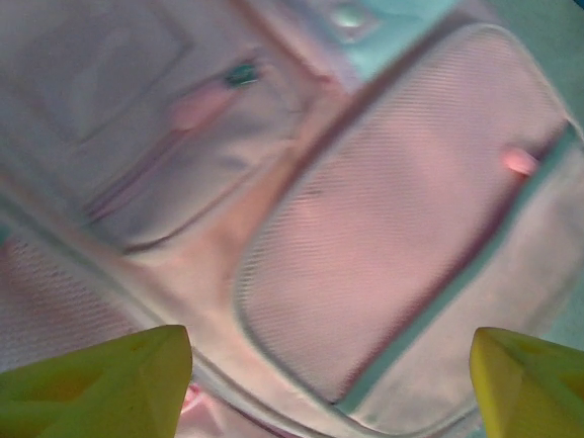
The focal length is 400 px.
In a straight line, how far is the bag at (316,166) from the fingertips in inches? 4.7 inches.
